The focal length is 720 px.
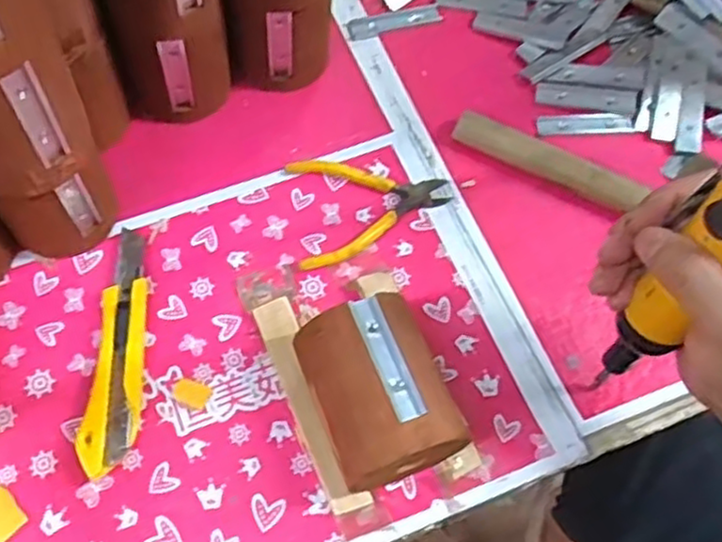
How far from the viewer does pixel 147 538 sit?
1.444 feet

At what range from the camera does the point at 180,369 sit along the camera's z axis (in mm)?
489

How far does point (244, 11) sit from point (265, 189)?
130 millimetres

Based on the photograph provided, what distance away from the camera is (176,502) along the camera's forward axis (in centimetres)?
45.1

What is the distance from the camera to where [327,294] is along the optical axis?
51.9cm

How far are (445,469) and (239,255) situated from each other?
211 mm

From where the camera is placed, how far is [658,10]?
622mm

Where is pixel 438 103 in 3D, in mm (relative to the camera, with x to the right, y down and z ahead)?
(63, -137, 592)

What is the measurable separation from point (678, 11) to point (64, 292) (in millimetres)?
543

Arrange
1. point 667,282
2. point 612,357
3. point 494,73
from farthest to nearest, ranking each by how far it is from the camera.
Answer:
point 494,73, point 612,357, point 667,282

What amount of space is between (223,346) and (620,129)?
360 mm

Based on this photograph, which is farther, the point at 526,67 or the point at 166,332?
the point at 526,67

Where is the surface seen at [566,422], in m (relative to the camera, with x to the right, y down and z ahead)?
(0.137, 0.102, 0.487)

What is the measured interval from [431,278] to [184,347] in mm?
185

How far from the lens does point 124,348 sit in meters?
0.478

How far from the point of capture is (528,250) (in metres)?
0.540

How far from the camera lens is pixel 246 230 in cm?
53.9

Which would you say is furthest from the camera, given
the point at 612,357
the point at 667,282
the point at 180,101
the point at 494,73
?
the point at 494,73

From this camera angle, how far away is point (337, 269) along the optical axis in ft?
1.745

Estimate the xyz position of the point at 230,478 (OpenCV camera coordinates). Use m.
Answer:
(-0.084, 0.134, 0.460)

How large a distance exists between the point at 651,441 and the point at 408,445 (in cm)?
23.9

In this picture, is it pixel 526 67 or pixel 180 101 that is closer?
pixel 180 101

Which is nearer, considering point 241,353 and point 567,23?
point 241,353
